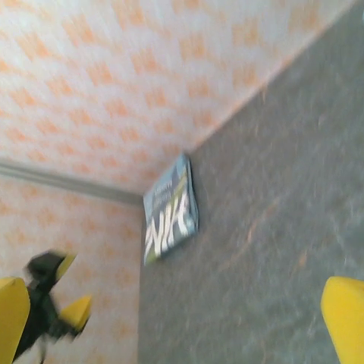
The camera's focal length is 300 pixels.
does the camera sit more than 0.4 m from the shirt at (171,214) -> yes
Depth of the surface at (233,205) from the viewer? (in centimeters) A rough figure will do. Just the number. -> 58
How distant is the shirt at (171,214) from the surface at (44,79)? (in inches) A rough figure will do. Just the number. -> 16
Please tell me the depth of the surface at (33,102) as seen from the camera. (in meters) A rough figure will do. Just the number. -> 0.63
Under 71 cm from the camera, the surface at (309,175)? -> yes
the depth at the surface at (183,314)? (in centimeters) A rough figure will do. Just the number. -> 63
